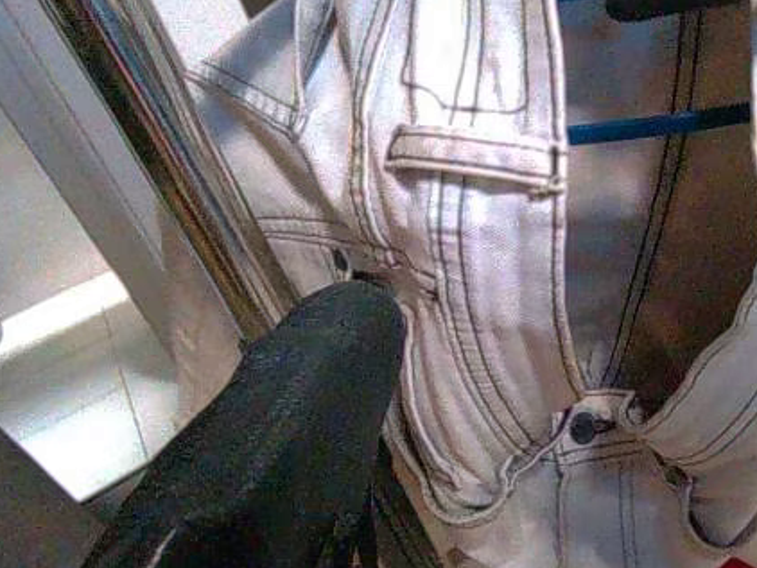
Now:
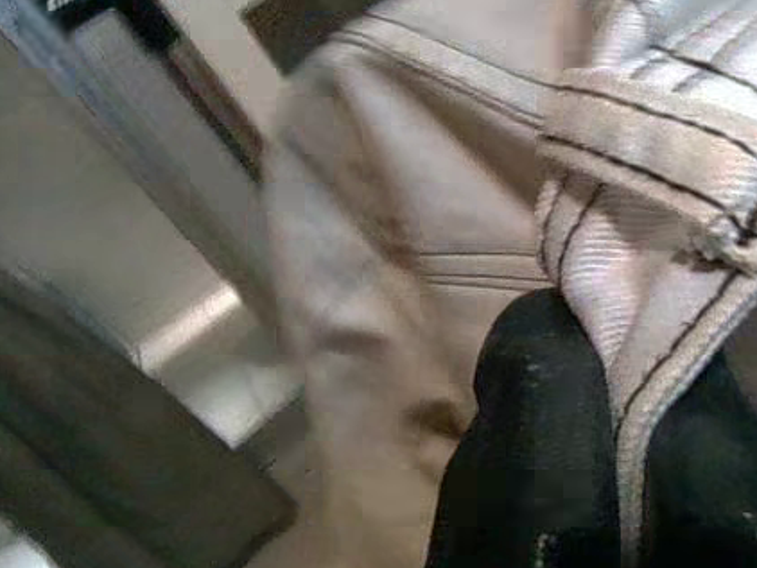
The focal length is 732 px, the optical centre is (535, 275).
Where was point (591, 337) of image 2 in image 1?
moved
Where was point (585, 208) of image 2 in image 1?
moved
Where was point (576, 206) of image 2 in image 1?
moved
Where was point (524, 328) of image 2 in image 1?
on the gripper
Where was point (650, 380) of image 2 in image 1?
moved
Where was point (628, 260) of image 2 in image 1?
moved
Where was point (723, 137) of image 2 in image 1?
moved
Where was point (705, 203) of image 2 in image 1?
moved
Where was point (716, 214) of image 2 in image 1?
moved
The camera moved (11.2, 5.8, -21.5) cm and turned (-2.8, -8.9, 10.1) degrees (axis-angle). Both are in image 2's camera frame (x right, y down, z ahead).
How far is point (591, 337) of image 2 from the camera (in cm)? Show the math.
Same point in image 1: it moved, so can't triangulate
Depth by eye ≈ 7.2 cm
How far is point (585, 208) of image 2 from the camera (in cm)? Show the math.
Same point in image 1: it moved, so can't triangulate
Depth by eye ≈ 8.2 cm
